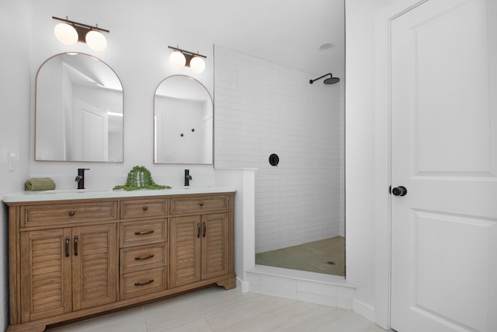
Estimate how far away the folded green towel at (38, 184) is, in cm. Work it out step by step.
Opposite edges: (24, 185), (55, 183)
Real size ≈ 25.4 cm
Apparent size = √((55 - 24)² + (185 - 183)²) = 31 px
Focal length ≈ 240 px
Depth = focal length · real size / apparent size = 240 · 25.4 / 31 = 196.6 cm
